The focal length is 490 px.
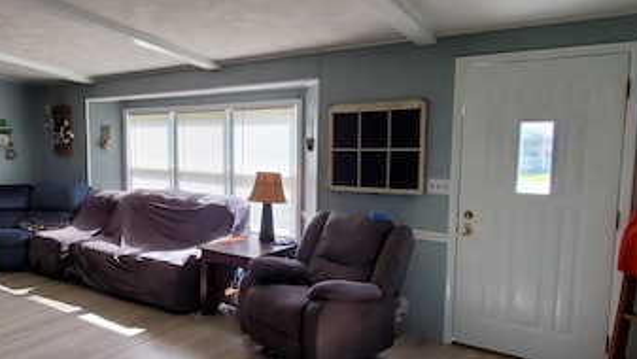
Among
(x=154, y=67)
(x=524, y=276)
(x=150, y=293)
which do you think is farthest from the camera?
(x=154, y=67)

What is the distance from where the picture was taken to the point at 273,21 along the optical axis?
3218 mm

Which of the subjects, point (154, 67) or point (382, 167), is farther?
point (154, 67)

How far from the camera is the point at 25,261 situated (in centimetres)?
499

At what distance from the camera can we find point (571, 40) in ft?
10.4

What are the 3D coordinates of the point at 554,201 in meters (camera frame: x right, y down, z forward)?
(1.44, 0.14, 3.26)

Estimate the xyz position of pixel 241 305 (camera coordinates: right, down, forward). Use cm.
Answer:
(-56, 88, 333)

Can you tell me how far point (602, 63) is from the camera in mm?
3108

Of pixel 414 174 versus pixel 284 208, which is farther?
pixel 284 208

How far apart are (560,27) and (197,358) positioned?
10.1 ft

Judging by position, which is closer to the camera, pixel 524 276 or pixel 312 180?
pixel 524 276

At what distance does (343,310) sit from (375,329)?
34cm

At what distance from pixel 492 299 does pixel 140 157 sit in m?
4.20

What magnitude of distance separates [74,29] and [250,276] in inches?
88.9

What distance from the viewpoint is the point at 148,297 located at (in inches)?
157

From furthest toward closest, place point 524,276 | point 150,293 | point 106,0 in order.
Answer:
point 150,293 → point 524,276 → point 106,0

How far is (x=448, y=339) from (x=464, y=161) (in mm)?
1267

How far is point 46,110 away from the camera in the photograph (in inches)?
233

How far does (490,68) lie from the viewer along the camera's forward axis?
133 inches

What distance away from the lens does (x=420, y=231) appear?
368cm

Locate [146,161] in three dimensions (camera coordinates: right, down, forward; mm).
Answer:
(-2112, -217, 5688)

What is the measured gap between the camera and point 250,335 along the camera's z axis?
3244 millimetres

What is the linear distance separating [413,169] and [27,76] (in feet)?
15.8
